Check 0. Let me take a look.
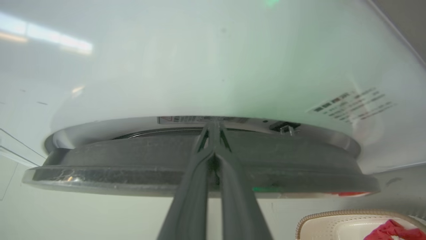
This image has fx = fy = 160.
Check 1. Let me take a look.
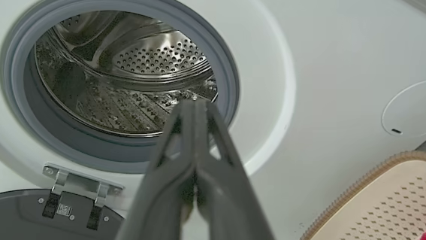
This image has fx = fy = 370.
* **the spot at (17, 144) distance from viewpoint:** 60 cm
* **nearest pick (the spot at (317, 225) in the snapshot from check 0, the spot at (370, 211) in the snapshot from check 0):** the spot at (370, 211) in the snapshot from check 0
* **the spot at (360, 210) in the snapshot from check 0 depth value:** 35 cm
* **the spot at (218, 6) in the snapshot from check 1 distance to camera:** 45 cm
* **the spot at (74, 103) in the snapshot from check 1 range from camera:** 66 cm
